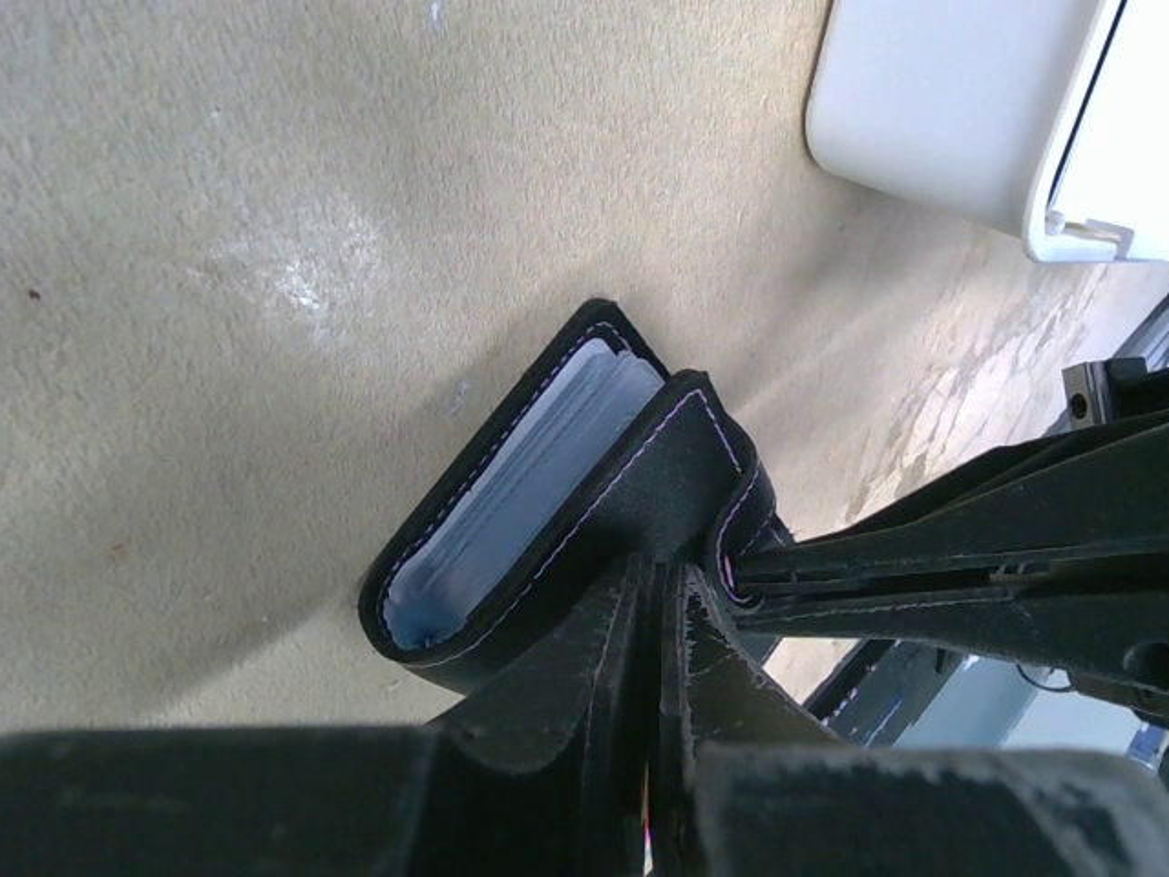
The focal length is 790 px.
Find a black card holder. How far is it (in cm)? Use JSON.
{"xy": [671, 501], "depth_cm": 15.0}
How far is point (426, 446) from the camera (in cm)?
13.6
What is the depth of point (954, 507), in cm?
14.5
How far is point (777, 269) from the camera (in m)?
0.194
